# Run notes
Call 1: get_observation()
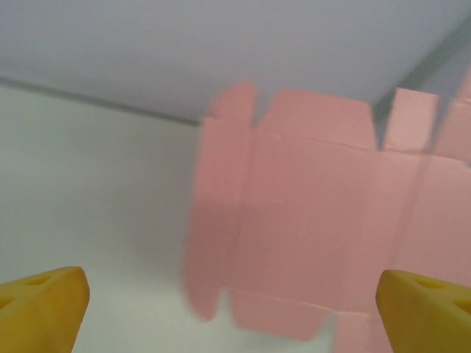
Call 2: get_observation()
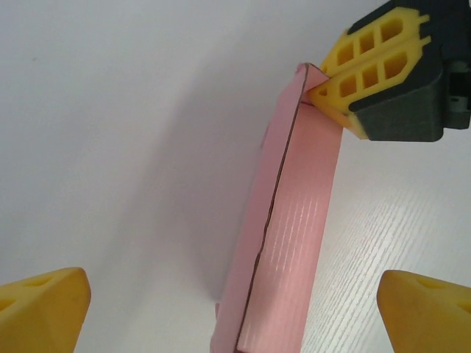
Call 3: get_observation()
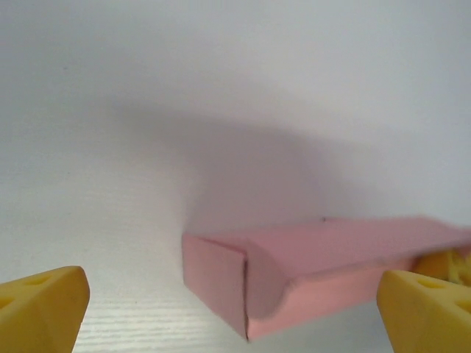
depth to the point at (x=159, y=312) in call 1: 0.34 m
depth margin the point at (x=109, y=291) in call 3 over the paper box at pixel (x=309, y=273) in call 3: 0.08 m
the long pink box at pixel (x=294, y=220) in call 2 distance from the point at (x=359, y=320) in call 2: 0.16 m
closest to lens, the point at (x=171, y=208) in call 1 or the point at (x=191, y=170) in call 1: The point at (x=171, y=208) in call 1
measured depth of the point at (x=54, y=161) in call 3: 0.19 m
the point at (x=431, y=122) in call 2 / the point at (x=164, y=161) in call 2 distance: 0.22 m
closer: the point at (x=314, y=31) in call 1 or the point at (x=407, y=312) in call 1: The point at (x=407, y=312) in call 1
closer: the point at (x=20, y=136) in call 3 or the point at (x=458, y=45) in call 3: The point at (x=20, y=136) in call 3
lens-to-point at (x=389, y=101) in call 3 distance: 0.35 m
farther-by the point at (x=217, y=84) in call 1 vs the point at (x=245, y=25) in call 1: 0.09 m
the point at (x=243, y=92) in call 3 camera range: 0.25 m
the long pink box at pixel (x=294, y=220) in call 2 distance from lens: 0.16 m
